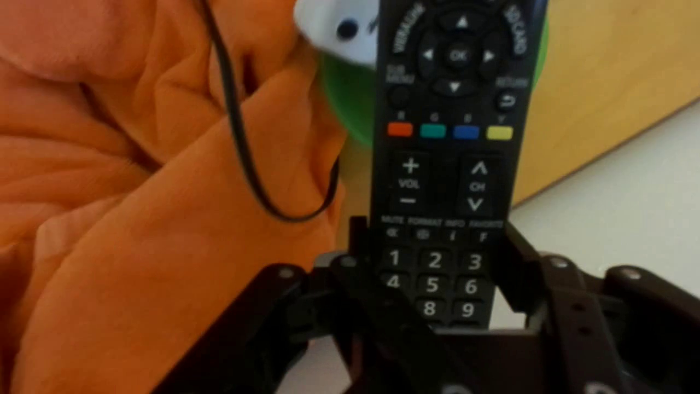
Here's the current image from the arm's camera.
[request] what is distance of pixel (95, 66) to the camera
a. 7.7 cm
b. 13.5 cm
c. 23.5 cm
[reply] c. 23.5 cm
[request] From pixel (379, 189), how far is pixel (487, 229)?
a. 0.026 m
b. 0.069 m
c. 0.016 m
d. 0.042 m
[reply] d. 0.042 m
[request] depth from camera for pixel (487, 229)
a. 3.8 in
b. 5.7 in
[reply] b. 5.7 in
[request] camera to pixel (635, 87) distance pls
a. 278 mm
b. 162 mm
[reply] a. 278 mm
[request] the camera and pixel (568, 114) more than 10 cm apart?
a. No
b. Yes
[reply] b. Yes
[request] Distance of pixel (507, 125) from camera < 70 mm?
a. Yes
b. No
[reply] b. No
